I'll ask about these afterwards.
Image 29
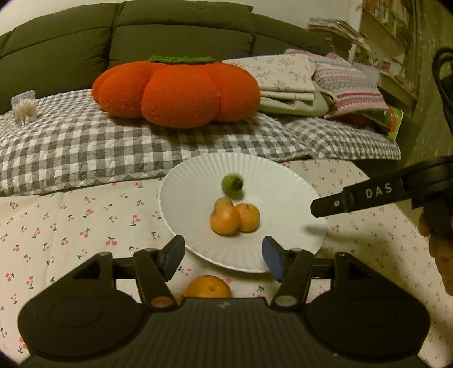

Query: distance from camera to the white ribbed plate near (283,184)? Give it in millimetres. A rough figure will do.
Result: approx. 316 mm
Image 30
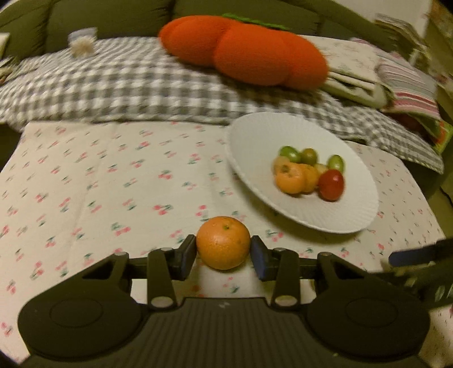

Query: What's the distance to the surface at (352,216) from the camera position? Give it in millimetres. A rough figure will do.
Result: approx. 207 mm
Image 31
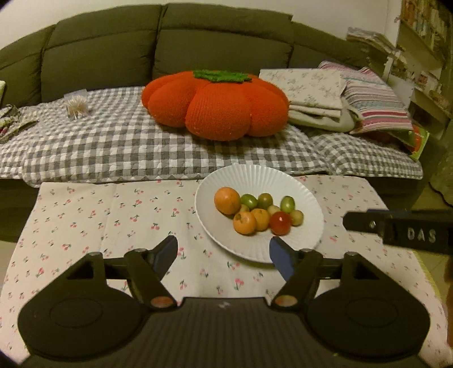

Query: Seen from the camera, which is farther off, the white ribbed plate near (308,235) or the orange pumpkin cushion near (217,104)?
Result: the orange pumpkin cushion
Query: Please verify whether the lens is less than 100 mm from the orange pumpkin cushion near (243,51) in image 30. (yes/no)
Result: no
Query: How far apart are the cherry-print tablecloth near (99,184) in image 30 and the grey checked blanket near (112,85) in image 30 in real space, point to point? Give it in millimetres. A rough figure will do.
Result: approx. 180 mm
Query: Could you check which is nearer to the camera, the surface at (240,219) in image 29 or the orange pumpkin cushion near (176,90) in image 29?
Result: the surface at (240,219) in image 29
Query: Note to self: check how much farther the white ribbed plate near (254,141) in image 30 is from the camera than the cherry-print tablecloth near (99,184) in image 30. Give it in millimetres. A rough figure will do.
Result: approx. 60 mm
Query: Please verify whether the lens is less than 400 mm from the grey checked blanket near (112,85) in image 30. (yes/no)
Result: yes
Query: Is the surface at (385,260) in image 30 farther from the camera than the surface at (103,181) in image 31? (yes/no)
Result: no
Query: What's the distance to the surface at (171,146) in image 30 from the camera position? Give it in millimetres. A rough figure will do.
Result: approx. 272 mm
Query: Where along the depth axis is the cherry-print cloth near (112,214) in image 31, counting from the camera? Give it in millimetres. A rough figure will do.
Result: approx. 330 mm
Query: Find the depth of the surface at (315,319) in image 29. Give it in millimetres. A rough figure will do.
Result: approx. 49 mm
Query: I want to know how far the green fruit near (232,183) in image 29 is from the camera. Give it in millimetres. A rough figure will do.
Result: approx. 289 mm
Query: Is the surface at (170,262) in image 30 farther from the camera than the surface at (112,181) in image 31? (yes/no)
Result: no
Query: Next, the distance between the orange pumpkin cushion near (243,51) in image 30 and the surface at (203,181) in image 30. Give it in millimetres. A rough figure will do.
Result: approx. 210 mm
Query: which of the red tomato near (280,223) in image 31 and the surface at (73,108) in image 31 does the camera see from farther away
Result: the surface at (73,108) in image 31
